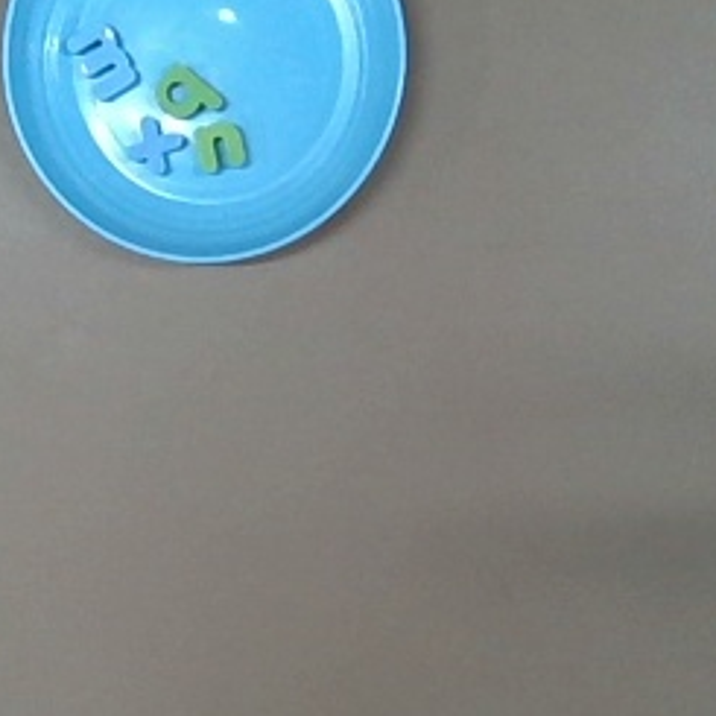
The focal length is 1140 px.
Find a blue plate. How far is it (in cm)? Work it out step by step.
Position in the image: (206, 21)
Edges: (4, 55), (404, 55)
Span in the image = 404 - 4 = 400 px
Actual span: about 19.9 cm
Distance from the camera = focal length * actual span / span in the image = 1140 * 19.9 / 400 = 56.7 cm
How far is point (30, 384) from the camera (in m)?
0.607
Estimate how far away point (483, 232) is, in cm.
58.3
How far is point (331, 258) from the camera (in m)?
0.589
